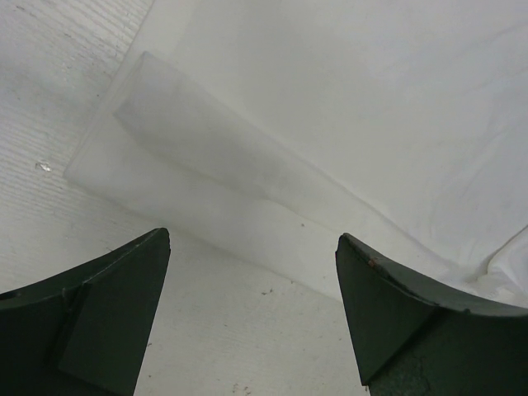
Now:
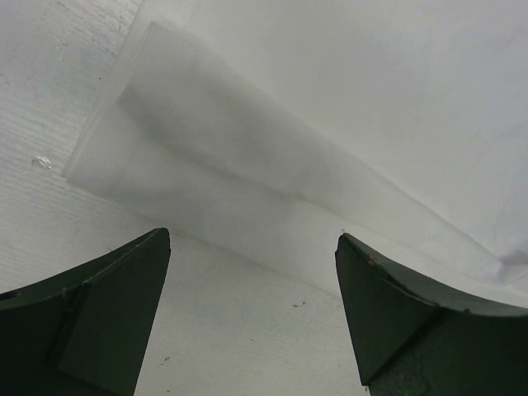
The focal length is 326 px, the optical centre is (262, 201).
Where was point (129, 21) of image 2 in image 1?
[124, 50]
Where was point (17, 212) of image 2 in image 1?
[19, 209]
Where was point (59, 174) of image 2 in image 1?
[60, 175]
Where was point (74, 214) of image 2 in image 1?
[70, 212]
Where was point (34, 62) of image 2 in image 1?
[42, 81]
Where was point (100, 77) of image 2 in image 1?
[98, 95]
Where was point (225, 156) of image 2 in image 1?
[203, 161]
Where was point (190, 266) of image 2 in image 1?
[172, 258]
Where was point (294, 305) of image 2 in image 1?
[263, 293]
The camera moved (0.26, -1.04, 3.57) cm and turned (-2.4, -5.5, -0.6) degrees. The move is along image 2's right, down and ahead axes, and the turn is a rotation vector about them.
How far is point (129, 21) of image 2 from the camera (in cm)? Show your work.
Same point in image 1: (124, 50)
Lens distortion: small
Corrected for the turn = (124, 50) rotated by (2.4, 5.5, 0.6) degrees = (159, 37)
Disparity in x = 159 - 129 = 30 px
Pixels from centre = 159 - 262 = -103 px
Depth = (focal length * move right - pixels from centre * move ahead) / disparity = (326 * 0.26 - (-103) * 3.57) / 30 = (84.76 - (-367.71)) / 30 = 452.47 / 30 = 15.1 cm
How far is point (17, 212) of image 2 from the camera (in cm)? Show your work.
Same point in image 1: (19, 209)
Lens distortion: small
Corrected for the turn = (19, 209) rotated by (2.4, 5.5, 0.6) degrees = (65, 193)
Disparity in x = 65 - 17 = 48 px
Pixels from centre = 65 - 262 = -197 px
Depth = (focal length * move right - pixels from centre * move ahead) / disparity = (326 * 0.26 - (-197) * 3.57) / 48 = (84.76 - (-703.29)) / 48 = 788.05 / 48 = 16.4 cm
